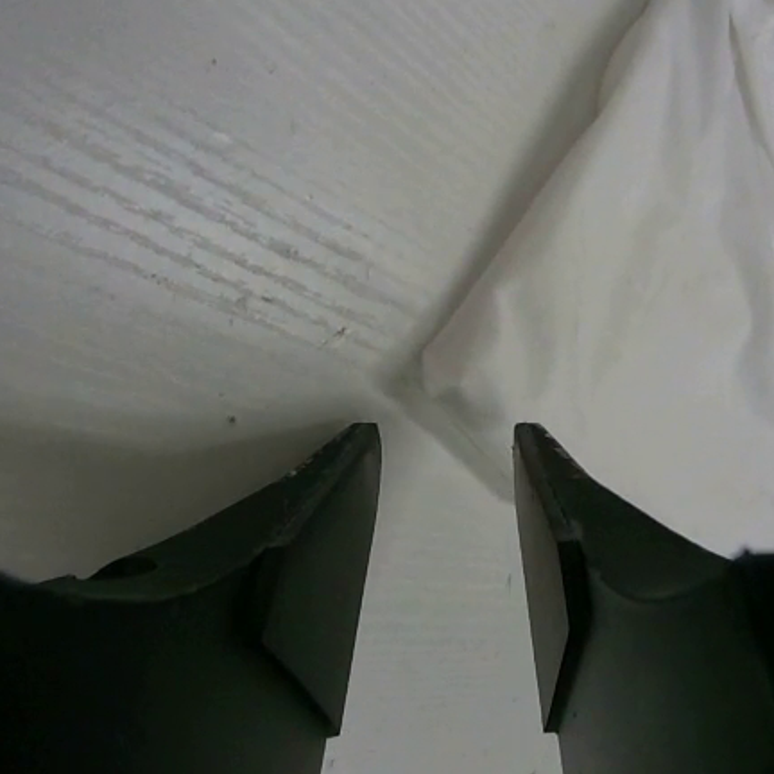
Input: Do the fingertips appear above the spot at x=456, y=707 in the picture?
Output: Yes.
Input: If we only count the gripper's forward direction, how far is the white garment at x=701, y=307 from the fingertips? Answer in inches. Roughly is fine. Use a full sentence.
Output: The remaining forward travel before the fingers are even with the white garment at x=701, y=307 is 3 inches.
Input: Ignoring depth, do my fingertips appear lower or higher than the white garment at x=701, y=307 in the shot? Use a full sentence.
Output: The fingertips are lower in the shot.
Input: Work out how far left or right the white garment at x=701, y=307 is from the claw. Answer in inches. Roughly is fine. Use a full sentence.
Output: Seen from the wrist camera, the white garment at x=701, y=307 is offset from the fingertips by 3 inches to the right.
